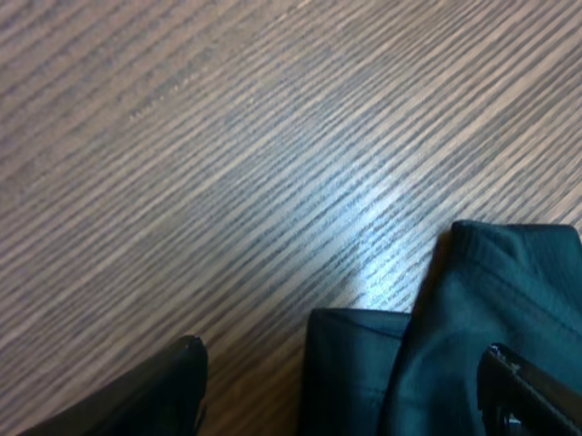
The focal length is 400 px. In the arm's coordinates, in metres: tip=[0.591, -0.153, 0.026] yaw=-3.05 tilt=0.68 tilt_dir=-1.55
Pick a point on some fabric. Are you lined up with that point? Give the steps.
Fabric: pixel (391, 362)
Where the gripper would land, going straight down: (337, 349)
Error right in the image: about 0.016 m
Error up in the image: about -0.003 m
Image right, in the arm's axes = (cos(yaw), sin(yaw)) = (cos(-3.05), sin(-3.05)) = (-0.996, -0.091)
Image up, in the arm's axes = (-sin(yaw), cos(yaw)) = (0.091, -0.996)
Move = error right * image right + error up * image up = 0.016 * (-0.996, -0.091) + (-0.003) * (0.091, -0.996) = (-0.016, 0.002) m
Target = tip + move = (0.591, -0.153) + (-0.016, 0.002) = (0.575, -0.151) m
Length of the move = sqrt((-0.016)^2 + 0.002^2) = 0.016 m
Lined up (within 0.02 m)? 0.016 < 0.02, so yes
